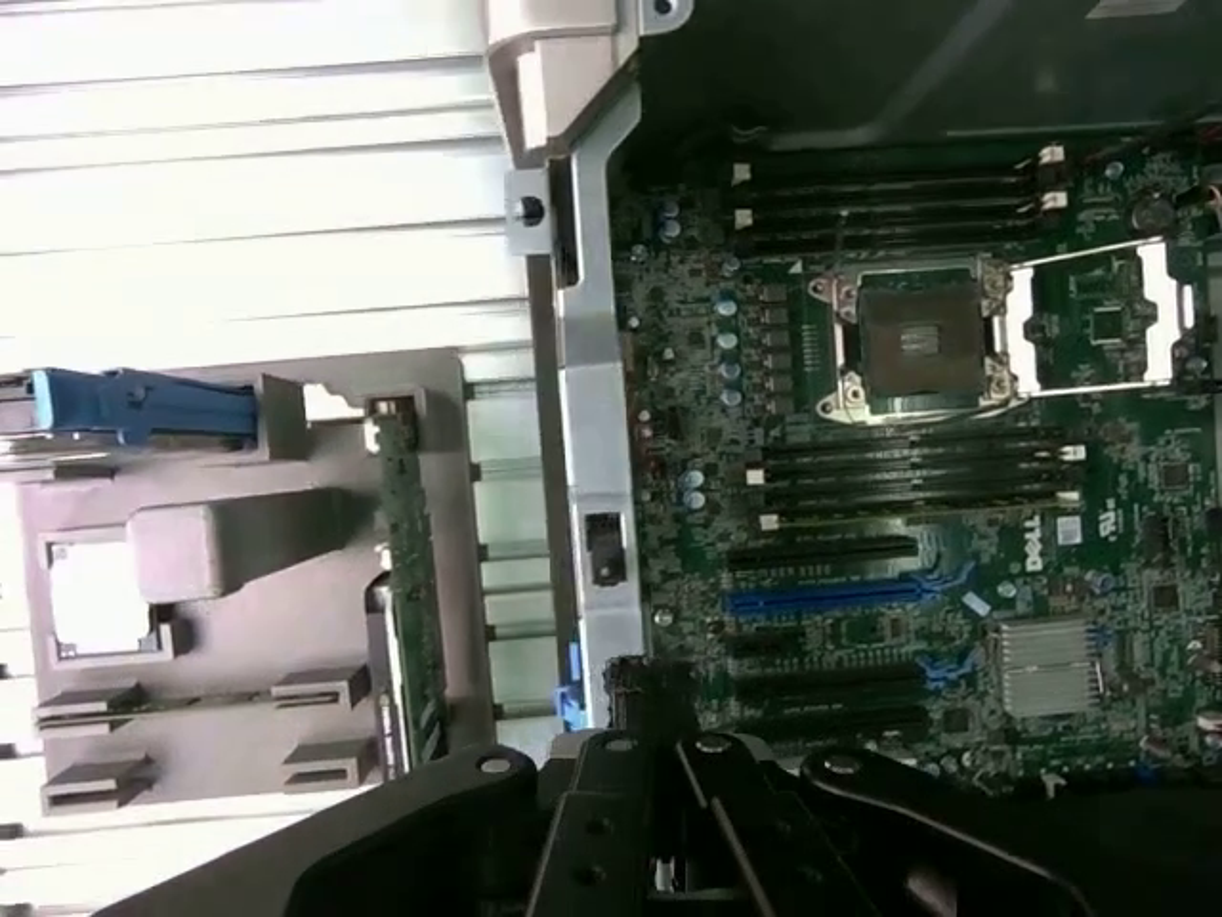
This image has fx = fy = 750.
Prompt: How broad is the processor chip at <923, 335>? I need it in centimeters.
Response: 5.8 cm wide.

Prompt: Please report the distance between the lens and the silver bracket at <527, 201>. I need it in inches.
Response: The silver bracket at <527, 201> sits about 8.5 in away.

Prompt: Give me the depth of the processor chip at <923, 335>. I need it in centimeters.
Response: It's 35.0 cm away.

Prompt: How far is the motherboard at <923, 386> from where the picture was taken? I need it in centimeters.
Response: The camera is 35.0 cm from the motherboard at <923, 386>.

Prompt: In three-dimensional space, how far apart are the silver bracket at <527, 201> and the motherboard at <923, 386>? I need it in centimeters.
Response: Straight line: 22.1 cm.

